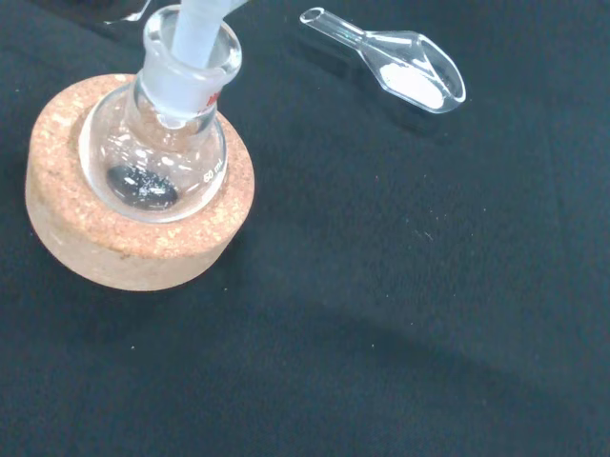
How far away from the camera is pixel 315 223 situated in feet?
0.877

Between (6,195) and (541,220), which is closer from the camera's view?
(6,195)

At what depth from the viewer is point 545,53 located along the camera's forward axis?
1.463ft

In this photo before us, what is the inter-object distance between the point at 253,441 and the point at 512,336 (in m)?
0.147

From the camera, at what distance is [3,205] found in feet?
0.681

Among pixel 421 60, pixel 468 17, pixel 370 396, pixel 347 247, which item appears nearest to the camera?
pixel 370 396

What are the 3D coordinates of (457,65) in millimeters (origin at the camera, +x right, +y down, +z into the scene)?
(98, -108, 384)

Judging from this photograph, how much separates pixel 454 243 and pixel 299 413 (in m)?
0.130

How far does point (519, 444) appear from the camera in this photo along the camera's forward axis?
0.261 m

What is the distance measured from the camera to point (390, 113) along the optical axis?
0.329 metres

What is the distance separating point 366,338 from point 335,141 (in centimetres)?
10.5

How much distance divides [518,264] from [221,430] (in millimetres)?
190

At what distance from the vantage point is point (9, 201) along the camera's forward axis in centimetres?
20.9

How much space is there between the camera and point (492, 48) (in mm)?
415

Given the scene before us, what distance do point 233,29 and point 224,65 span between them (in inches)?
5.61

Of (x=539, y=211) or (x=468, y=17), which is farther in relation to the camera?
(x=468, y=17)

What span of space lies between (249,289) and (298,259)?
2.9 centimetres

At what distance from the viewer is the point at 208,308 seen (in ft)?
0.734

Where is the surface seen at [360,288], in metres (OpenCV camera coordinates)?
(0.024, 0.027, 0.261)

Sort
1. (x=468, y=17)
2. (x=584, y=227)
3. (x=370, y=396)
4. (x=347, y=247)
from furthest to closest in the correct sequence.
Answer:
(x=468, y=17), (x=584, y=227), (x=347, y=247), (x=370, y=396)

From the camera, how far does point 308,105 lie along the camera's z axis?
0.991 feet

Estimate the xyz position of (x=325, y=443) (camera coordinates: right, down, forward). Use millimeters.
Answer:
(7, 81, 220)
